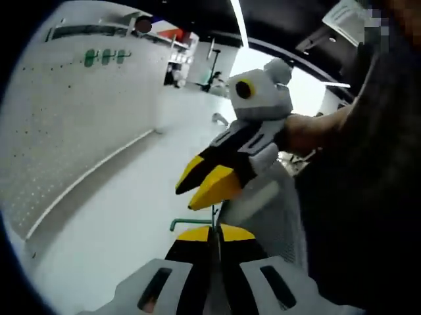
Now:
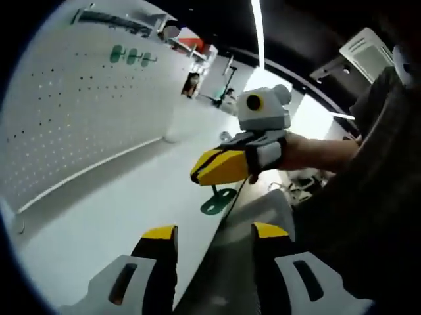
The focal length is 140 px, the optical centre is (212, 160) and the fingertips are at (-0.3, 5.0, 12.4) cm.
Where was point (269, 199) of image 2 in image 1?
[269, 173]
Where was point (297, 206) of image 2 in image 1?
[299, 175]
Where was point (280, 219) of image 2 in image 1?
[282, 190]
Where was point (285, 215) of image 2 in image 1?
[287, 187]
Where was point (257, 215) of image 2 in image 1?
[260, 191]
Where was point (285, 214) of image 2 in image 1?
[287, 185]
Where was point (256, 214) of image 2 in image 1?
[259, 190]
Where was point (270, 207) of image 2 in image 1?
[272, 180]
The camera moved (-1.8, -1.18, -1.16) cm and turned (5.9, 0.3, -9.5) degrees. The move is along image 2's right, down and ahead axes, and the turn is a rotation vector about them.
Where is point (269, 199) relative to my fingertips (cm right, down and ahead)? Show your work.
Match in image 1: (269, 173)
Lens distortion: small
With the camera's turn undone = (269, 173) rotated by (-5.9, -0.3, 9.5) degrees = (265, 197)
Parallax in x = 265 - 269 = -4 px, too small to triangulate
Estimated depth: about 30.8 cm
Right of the camera: about 13.6 cm
Down from the camera: about 9.5 cm
Offset = (right, down, depth) - fingertips = (13.6, 9.5, 30.8) - (-0.3, 5.0, 12.4) = (13.9, 4.5, 18.4) cm
Between the fingers? no
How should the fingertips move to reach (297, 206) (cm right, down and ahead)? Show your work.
Match in image 1: (299, 175)
Lens distortion: too large to triangulate
Estimated depth: about 25.3 cm
Right of the camera: about 18.5 cm
Down from the camera: about 10.0 cm
Offset = (right, down, depth) - fingertips = (18.5, 10.0, 25.3) - (-0.3, 5.0, 12.4) = (18.8, 5.0, 12.9) cm
Between the fingers? no
